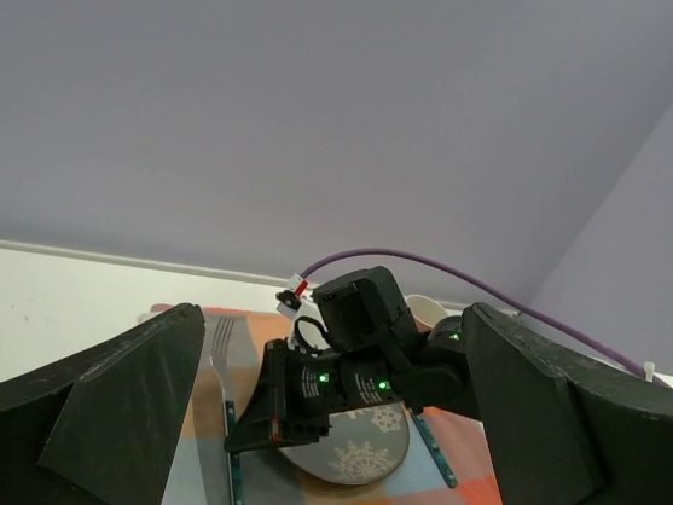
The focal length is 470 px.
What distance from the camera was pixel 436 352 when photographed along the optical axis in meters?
0.37

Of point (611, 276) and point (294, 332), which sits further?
point (611, 276)

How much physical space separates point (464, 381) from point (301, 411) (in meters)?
0.16

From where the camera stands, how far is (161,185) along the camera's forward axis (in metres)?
0.70

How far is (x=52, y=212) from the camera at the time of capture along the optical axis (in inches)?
26.83

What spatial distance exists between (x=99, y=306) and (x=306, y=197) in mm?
344

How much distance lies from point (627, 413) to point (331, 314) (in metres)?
0.34

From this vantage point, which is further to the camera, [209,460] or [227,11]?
[227,11]

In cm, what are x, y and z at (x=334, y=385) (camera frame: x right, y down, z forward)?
(-0.2, 11.8, 41.8)

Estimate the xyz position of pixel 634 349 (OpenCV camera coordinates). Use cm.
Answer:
(56.0, 18.3, 86.0)

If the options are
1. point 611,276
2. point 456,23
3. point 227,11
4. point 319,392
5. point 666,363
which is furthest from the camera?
point 611,276

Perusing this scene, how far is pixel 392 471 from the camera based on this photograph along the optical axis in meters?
0.56

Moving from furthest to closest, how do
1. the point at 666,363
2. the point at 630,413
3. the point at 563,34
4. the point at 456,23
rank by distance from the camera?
the point at 666,363, the point at 563,34, the point at 456,23, the point at 630,413

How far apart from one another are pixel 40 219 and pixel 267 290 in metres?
0.35

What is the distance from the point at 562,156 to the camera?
876 mm

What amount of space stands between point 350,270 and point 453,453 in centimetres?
37.9

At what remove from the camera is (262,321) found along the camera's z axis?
0.72m

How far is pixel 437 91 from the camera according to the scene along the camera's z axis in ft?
2.40

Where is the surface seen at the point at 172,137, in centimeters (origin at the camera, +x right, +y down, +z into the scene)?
(-22.9, -16.1, 66.7)

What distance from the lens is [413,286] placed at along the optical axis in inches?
38.31

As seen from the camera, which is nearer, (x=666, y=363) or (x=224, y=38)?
(x=224, y=38)

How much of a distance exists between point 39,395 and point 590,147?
989 mm

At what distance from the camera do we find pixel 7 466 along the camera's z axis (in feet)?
0.22
